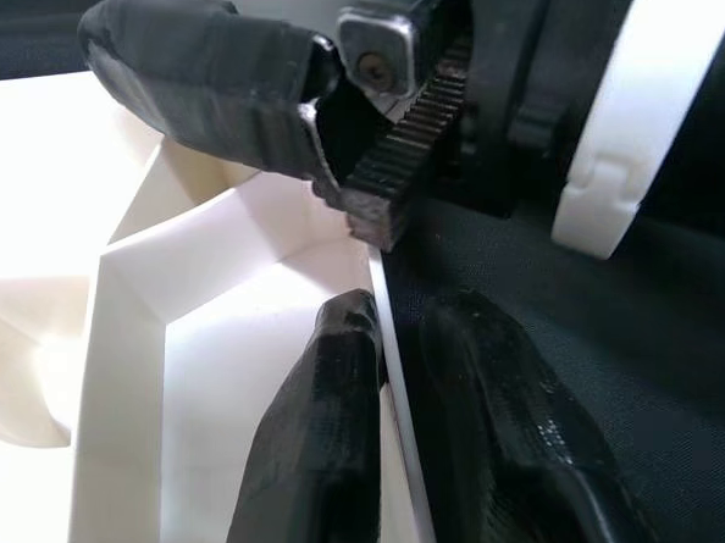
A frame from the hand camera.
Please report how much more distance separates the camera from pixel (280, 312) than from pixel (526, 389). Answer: roughly 4.1 centimeters
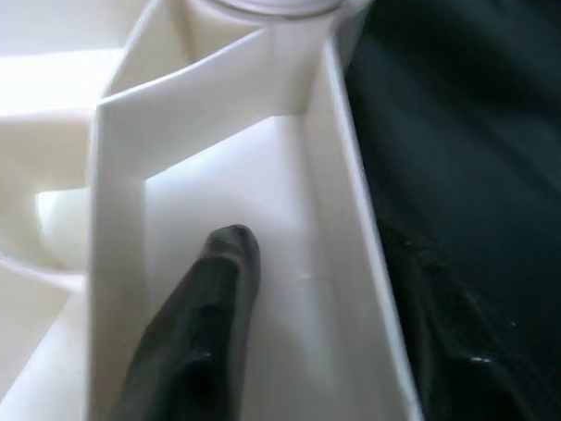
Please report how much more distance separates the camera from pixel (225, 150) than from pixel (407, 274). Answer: roughly 5.6 centimeters
